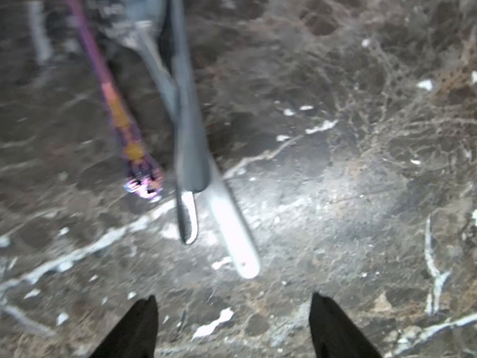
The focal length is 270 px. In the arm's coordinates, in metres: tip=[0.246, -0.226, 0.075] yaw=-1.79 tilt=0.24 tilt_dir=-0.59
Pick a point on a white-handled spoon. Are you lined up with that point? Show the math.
White-handled spoon: pixel (232, 223)
Going straight down, the gripper lands at: (220, 226)
Gap right in the image ~ 0.006 m
Gap up in the image ~ 0.001 m
Image right, in the arm's axes = (cos(yaw), sin(yaw)) = (cos(-1.79), sin(-1.79)) = (-0.217, -0.976)
Image up, in the arm's axes = (-sin(yaw), cos(yaw)) = (0.976, -0.217)
Move = gap right * image right + gap up * image up = 0.006 * (-0.217, -0.976) + 0.001 * (0.976, -0.217) = (0.000, -0.006) m
New position = tip + move = (0.246, -0.226) + (0.000, -0.006) = (0.246, -0.232) m
Distance to move = sqrt(0.000**2 + (-0.006)**2) = 0.006 m
Lined up (within 0.02 m)? 0.006 < 0.02, so yes
